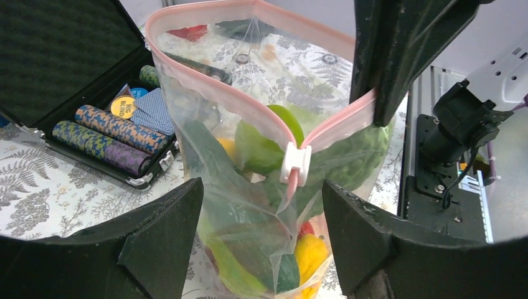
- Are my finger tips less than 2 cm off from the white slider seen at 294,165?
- no
